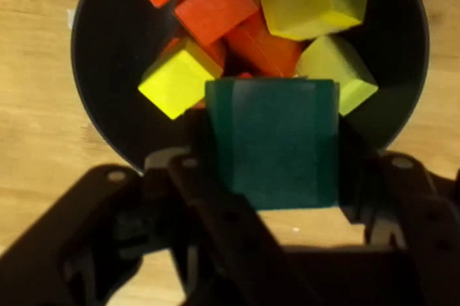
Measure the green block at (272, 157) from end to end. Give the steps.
Physical size ~ 3.9 cm
Opposite edges: (272, 78), (272, 208)
Size in the image = 208 - 78 = 130 px
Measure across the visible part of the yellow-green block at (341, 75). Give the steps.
Physical size ~ 4.0 cm
Opposite edges: (309, 46), (367, 99)
Size in the image = sqrt((367 - 309)**2 + (99 - 46)**2) = 79 px
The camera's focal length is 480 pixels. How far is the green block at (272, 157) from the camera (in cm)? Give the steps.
Distance from the camera = focal length * physical size / size in the image = 480 * 3.9 / 130 = 14.4 cm
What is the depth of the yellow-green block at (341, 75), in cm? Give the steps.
Distance from the camera = focal length * physical size / size in the image = 480 * 4.0 / 79 = 24.3 cm
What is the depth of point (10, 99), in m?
0.343
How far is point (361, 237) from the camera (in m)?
0.374
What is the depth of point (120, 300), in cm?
45.5
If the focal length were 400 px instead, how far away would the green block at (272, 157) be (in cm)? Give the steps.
Distance from the camera = focal length * physical size / size in the image = 400 * 3.9 / 130 = 12.0 cm
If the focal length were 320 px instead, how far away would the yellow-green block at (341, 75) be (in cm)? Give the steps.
Distance from the camera = focal length * physical size / size in the image = 320 * 4.0 / 79 = 16.2 cm
